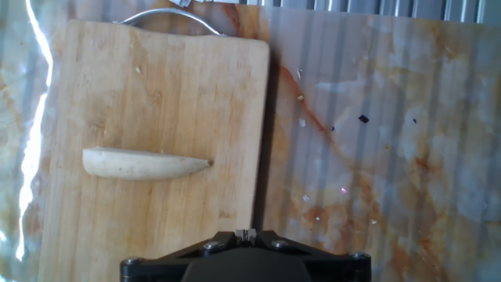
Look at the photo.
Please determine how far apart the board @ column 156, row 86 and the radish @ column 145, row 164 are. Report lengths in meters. 0.092 meters
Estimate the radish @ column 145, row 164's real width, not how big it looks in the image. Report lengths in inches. 1.2 inches
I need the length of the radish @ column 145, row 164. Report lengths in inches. 4.8 inches
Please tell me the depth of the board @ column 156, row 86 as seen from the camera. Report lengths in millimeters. 408 millimeters
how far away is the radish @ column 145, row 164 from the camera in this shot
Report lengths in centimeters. 38.1 centimeters
